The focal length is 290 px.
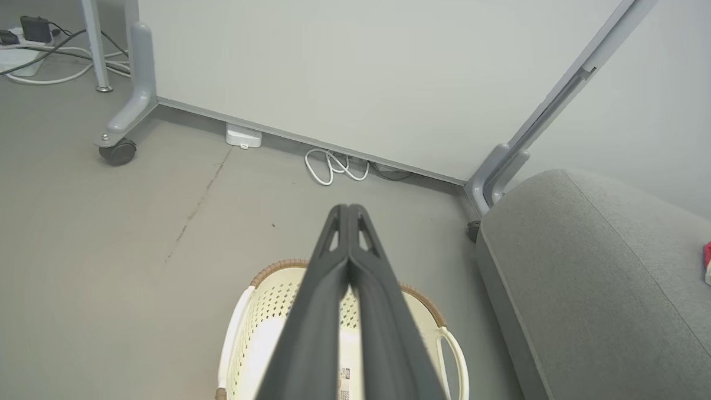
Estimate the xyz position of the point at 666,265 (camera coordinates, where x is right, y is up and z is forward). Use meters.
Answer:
(0.442, -0.093, 0.382)

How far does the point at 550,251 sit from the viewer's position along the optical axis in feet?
1.643

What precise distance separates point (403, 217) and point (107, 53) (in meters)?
1.076

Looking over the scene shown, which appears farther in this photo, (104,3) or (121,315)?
(104,3)

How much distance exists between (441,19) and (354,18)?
0.185 meters

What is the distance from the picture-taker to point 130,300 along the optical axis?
443 mm

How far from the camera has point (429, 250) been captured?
0.750 m

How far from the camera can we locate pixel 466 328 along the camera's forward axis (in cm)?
61.8

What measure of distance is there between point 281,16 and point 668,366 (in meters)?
0.826

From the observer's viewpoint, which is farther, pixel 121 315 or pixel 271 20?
pixel 271 20

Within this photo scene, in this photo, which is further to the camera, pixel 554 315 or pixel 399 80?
pixel 399 80

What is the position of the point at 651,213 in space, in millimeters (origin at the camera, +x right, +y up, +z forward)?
(522, -24, 478)

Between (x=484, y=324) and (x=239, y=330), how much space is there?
540 millimetres

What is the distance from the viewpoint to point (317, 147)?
89.2 centimetres

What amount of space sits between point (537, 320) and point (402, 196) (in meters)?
0.473

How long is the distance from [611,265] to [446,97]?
491 mm

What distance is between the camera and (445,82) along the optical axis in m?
0.687

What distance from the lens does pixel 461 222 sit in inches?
34.73

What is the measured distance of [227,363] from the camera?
284 mm

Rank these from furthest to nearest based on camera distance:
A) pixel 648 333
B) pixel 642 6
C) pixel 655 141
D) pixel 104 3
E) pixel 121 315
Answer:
pixel 104 3, pixel 655 141, pixel 642 6, pixel 121 315, pixel 648 333

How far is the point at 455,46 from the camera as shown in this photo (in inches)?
24.84

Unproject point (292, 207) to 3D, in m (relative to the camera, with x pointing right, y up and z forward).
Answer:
(-0.151, -0.018, 0.691)

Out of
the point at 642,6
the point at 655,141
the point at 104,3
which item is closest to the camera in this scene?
the point at 642,6
